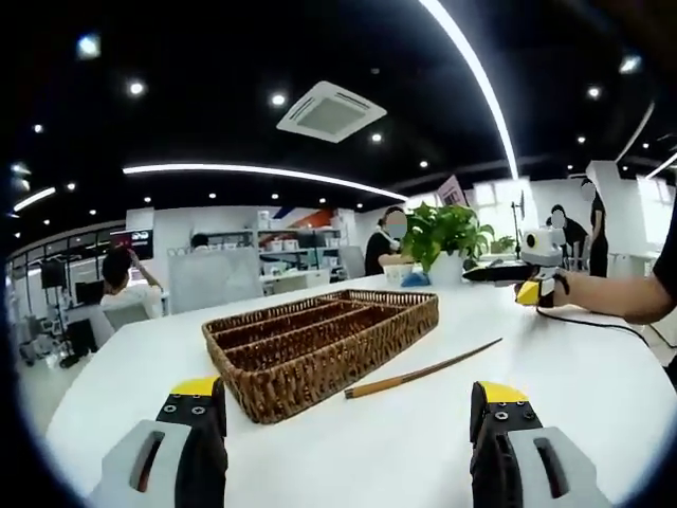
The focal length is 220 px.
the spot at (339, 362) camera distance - 21cm
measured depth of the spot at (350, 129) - 237cm
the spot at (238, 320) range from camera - 36cm
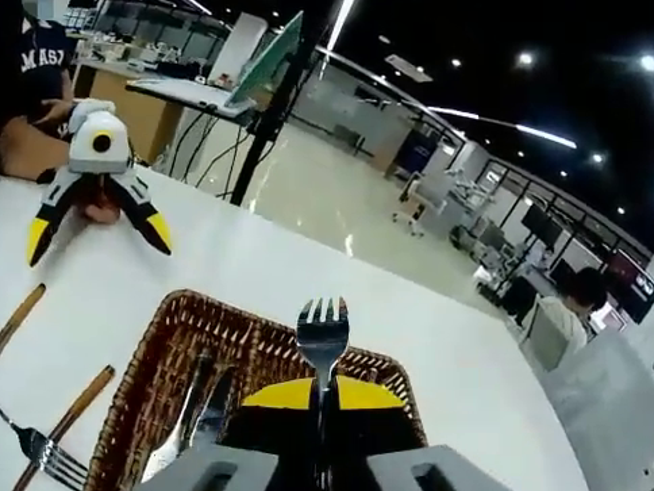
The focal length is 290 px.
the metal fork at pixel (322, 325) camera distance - 14cm
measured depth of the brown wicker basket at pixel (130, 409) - 14cm
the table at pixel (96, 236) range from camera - 27cm
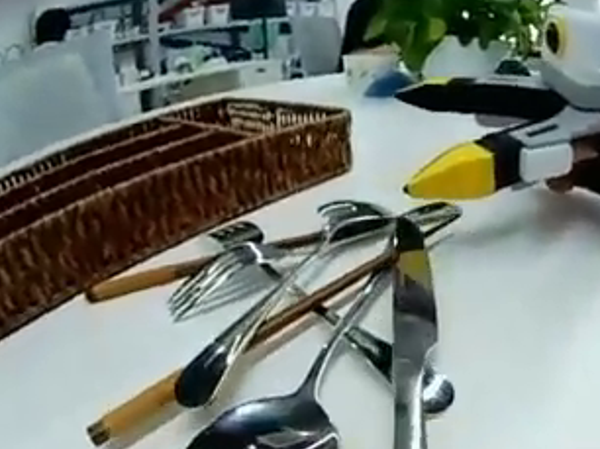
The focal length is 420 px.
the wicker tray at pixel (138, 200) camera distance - 25cm
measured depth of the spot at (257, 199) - 31cm
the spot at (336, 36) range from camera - 185cm
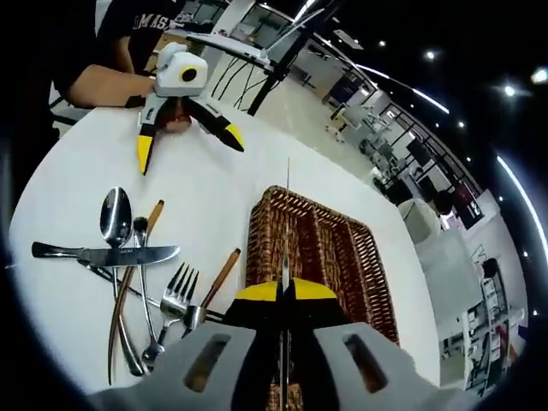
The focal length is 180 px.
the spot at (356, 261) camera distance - 27cm
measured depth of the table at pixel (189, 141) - 29cm
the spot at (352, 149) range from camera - 420cm
